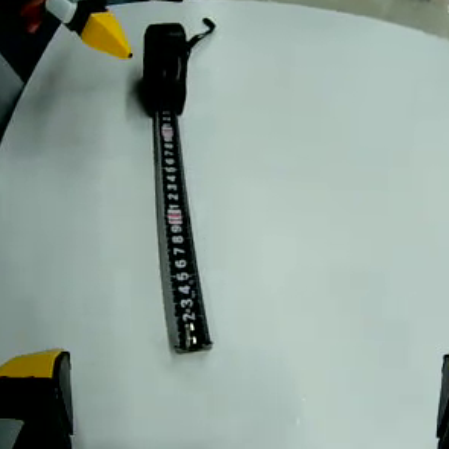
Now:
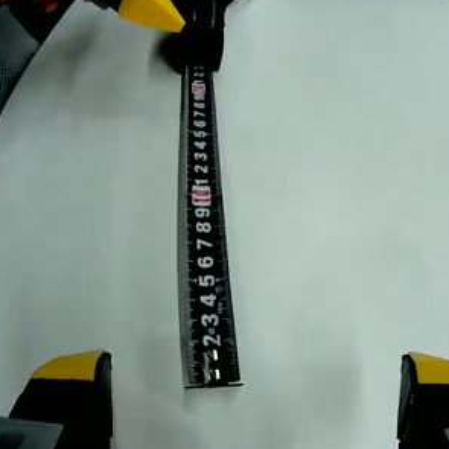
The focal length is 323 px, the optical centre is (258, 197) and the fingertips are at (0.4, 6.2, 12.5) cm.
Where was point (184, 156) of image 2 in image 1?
[160, 186]
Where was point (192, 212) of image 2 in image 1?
[169, 229]
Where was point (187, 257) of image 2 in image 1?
[169, 267]
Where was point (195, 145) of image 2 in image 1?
[167, 178]
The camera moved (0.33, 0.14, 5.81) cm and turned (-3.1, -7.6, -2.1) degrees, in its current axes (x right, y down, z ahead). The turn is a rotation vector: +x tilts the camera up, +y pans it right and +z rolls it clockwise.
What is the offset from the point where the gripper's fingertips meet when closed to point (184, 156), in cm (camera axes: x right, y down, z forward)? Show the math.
Same point in image 1: (160, 186)
Lens distortion: too large to triangulate
Depth ≈ 19.6 cm
Right of the camera ≈ -4.6 cm
Down from the camera ≈ -2.6 cm
Offset = (right, down, depth) − fingertips = (-4.6, -2.6, 19.6) − (0.4, 6.2, 12.5) = (-5.0, -8.8, 7.1) cm
Would closing now pinch that exact spot? no
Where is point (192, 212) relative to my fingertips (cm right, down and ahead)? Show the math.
Same point in image 1: (169, 229)
Lens distortion: too large to triangulate
Depth ≈ 17.4 cm
Right of the camera = (x − centre x) × depth ÷ focal length = (192 − 258) × 17.4 ÷ 323 = -3.6 cm
Down from the camera = (y − centre y) × depth ÷ focal length = (212 − 197) × 17.4 ÷ 323 = 0.8 cm
Offset = (right, down, depth) − fingertips = (-3.6, 0.8, 17.4) − (0.4, 6.2, 12.5) = (-4.0, -5.4, 4.9) cm
Would closing now pinch that exact spot? no
